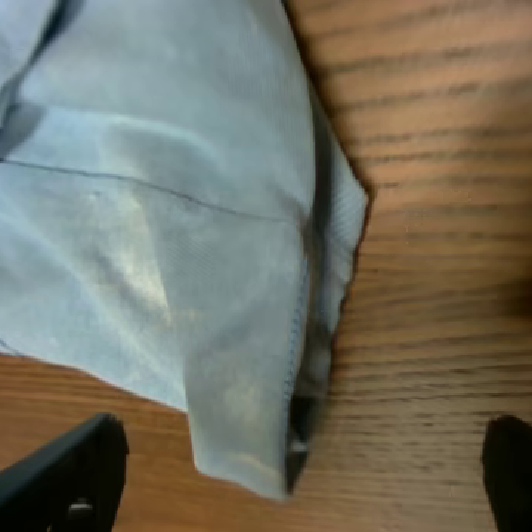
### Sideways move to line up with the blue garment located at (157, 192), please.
3.9 cm to the left

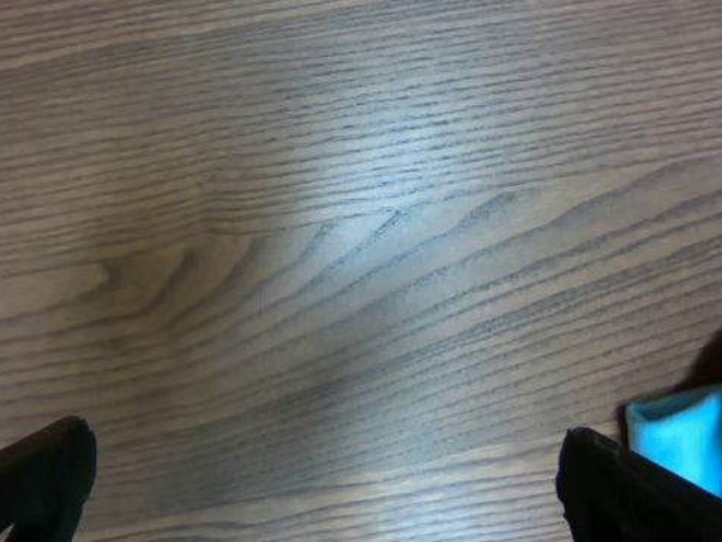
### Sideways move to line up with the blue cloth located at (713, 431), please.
18.2 cm to the right

